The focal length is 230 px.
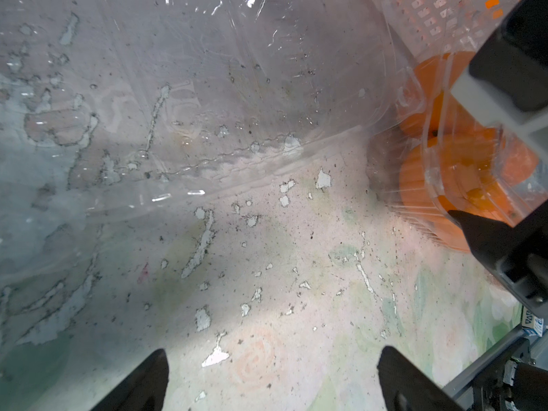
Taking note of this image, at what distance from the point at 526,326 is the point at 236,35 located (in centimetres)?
60.6

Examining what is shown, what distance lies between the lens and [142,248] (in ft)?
0.397

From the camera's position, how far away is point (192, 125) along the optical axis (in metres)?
0.139

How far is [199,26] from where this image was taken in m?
0.146

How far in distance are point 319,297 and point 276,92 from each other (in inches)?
5.81

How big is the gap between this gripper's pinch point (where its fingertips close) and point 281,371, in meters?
0.084

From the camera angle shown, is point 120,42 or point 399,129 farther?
point 399,129

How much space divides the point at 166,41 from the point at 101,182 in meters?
0.083

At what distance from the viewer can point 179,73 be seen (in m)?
0.138

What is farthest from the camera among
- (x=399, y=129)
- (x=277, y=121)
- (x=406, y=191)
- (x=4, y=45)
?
(x=399, y=129)

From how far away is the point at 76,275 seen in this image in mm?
107

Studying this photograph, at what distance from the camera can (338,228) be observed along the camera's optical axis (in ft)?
0.632

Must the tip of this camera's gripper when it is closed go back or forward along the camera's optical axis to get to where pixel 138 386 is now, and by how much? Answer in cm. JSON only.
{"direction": "back", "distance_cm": 2.3}

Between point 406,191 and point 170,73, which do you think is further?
point 406,191

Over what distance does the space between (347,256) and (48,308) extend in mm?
190

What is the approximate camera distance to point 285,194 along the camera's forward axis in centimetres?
16.8

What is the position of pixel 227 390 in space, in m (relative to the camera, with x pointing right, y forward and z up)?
(-0.028, 0.137, -0.108)

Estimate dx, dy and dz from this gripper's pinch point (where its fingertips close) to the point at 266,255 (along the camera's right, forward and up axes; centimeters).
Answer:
(-0.5, 6.5, 2.3)

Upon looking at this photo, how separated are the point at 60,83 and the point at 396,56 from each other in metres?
0.282

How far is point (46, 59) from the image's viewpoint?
4.29 inches

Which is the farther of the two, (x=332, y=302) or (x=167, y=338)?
(x=332, y=302)

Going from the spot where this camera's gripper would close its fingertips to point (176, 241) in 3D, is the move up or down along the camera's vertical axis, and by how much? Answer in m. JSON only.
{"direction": "up", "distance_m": 0.037}

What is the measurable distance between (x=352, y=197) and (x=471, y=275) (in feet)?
0.825

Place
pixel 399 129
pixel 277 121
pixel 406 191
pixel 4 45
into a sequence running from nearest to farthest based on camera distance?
pixel 4 45
pixel 277 121
pixel 406 191
pixel 399 129

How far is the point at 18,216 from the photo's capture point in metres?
0.099

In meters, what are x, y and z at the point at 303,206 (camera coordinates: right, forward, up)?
(0.023, 0.176, -0.001)

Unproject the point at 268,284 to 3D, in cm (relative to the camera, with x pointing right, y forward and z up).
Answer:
(-0.4, 15.6, -5.1)
